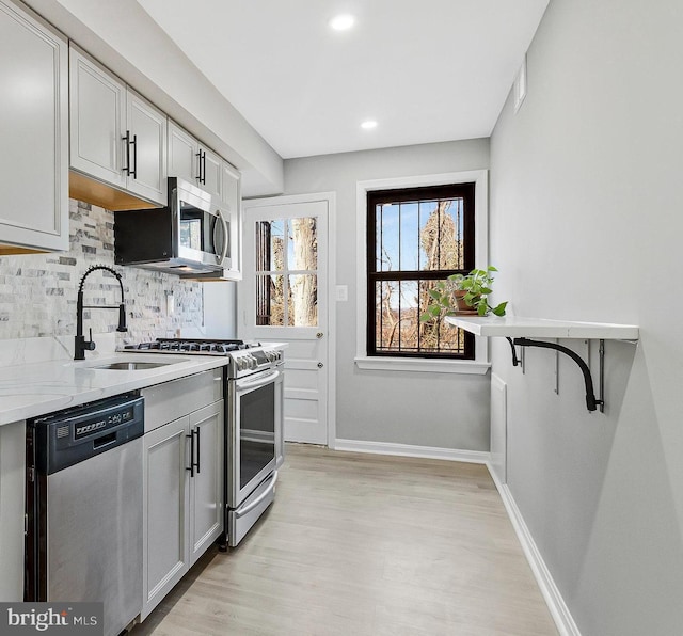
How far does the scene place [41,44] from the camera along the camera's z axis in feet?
4.83

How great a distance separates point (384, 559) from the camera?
1.98 m

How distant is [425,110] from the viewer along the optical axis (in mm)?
2787

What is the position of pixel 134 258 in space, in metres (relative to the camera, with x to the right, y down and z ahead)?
(-1.16, -0.33, 2.28)

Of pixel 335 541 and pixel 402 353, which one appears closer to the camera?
pixel 335 541

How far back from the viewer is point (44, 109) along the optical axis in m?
1.49

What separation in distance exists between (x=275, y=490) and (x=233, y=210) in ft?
6.52

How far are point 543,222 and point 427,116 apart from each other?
145cm

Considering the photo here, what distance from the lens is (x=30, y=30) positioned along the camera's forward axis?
4.70 ft

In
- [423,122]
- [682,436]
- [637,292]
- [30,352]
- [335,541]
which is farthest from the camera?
[423,122]

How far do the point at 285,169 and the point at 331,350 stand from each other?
5.53 feet

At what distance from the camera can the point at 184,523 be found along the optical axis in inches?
67.6

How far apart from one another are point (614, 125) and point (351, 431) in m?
2.90

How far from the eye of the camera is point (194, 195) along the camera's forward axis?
2357 millimetres

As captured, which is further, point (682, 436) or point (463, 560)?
point (463, 560)

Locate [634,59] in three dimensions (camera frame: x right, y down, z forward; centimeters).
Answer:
(78, -68, 107)

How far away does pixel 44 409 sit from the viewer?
3.63 ft

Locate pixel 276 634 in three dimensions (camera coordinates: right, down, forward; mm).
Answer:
(-240, 1178, 1511)

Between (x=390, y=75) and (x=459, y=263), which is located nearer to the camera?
(x=390, y=75)

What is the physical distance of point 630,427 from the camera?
3.63 ft

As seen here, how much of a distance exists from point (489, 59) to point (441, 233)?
4.55ft

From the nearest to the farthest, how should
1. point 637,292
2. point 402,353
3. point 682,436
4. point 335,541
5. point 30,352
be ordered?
point 682,436, point 637,292, point 30,352, point 335,541, point 402,353

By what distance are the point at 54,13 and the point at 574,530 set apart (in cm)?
265
